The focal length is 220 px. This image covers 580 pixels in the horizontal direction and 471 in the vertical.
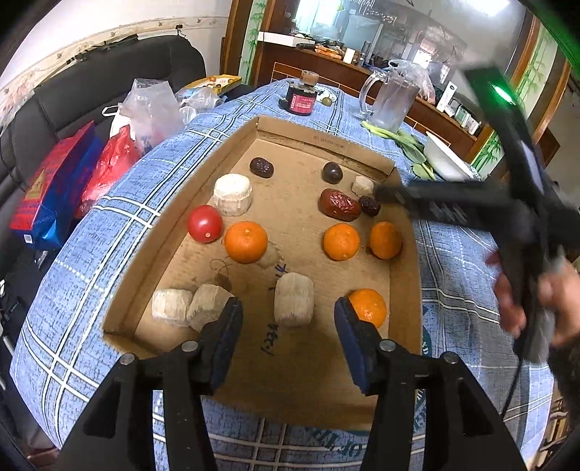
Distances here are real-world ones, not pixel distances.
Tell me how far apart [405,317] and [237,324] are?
137 millimetres

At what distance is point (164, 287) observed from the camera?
148mm

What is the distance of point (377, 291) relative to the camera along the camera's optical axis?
7.47 inches

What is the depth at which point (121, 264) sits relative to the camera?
142 millimetres

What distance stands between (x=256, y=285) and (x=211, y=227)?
5.6 centimetres

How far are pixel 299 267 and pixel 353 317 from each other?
3.69 inches

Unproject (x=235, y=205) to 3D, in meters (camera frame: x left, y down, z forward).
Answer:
(0.048, -0.026, 0.190)

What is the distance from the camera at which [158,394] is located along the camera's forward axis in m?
0.099

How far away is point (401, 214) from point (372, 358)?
20.0 centimetres

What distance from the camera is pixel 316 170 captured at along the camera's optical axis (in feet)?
0.904

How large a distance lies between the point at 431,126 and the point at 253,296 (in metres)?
1.077

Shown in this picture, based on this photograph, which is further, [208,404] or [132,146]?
[132,146]

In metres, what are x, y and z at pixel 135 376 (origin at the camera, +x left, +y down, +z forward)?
(0.053, 0.048, 0.051)

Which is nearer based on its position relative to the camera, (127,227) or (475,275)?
(127,227)

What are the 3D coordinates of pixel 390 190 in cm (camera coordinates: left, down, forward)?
(-8.4, -3.9, 17.1)

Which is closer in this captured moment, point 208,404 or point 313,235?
point 208,404

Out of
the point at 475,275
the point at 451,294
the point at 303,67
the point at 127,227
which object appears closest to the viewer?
the point at 127,227

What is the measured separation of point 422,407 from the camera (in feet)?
0.412

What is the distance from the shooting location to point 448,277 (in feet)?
0.736

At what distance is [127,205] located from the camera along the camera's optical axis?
0.555 ft

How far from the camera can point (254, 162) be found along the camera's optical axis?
9.21 inches

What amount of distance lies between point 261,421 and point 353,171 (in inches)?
12.07

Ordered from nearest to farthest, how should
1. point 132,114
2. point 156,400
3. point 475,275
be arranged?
point 156,400, point 475,275, point 132,114
